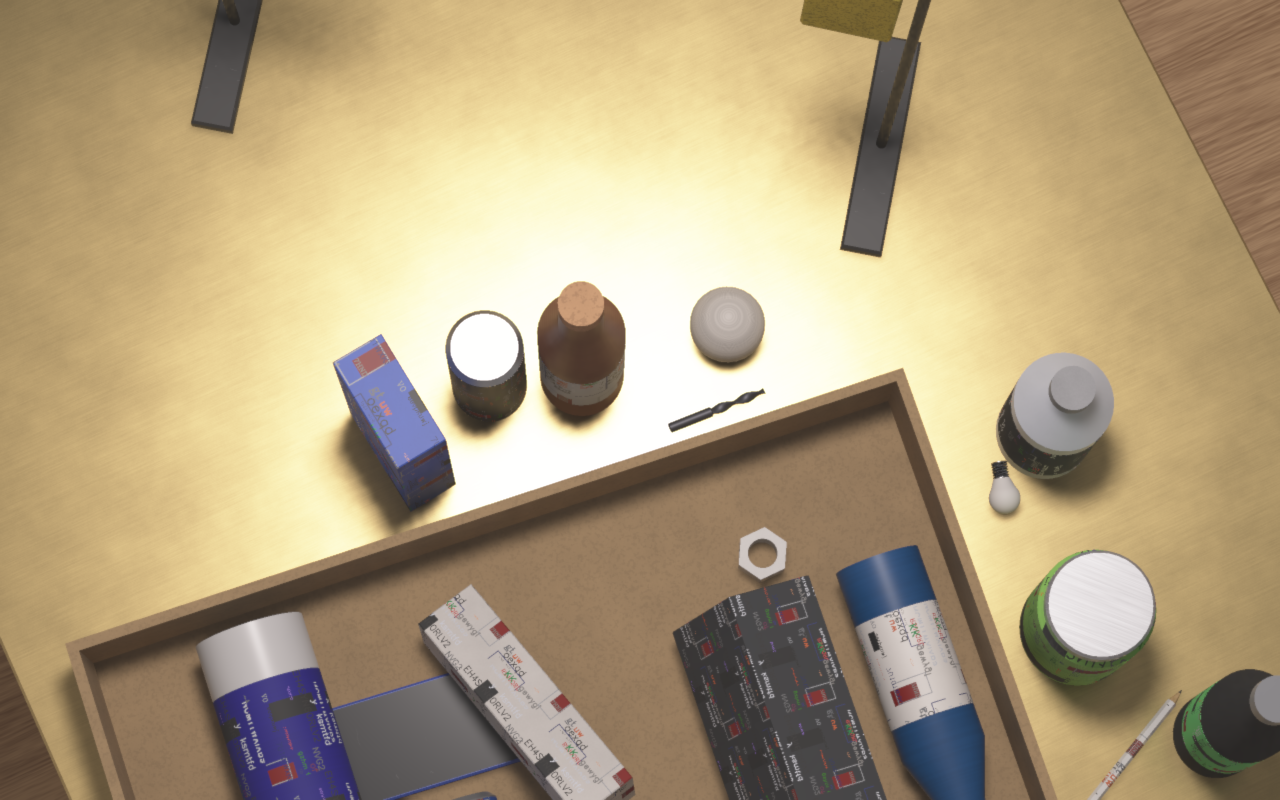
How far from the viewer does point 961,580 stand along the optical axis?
8.089ft

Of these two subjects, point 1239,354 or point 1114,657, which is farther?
point 1239,354

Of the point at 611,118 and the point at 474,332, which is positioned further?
the point at 611,118

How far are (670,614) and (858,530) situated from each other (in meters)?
0.145

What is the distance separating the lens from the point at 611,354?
2388mm

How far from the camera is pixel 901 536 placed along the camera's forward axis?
251.5 cm

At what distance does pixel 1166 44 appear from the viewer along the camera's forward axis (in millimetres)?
3300

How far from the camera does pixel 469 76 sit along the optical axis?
257.8cm

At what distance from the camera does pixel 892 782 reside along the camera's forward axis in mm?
2483

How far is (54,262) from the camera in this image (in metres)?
2.548

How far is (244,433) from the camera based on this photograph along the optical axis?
2526mm

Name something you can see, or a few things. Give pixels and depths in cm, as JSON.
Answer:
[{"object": "bottle", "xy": [1054, 415], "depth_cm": 239.8}]

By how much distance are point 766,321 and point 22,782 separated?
37.94 inches

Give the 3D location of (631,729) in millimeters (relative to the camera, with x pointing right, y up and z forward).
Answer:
(-6, -228, 2487)

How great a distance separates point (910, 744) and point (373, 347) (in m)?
0.455

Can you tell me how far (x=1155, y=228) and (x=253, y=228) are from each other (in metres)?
0.643

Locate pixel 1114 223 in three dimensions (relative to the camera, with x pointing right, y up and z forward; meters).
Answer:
(0.339, 0.126, 2.564)
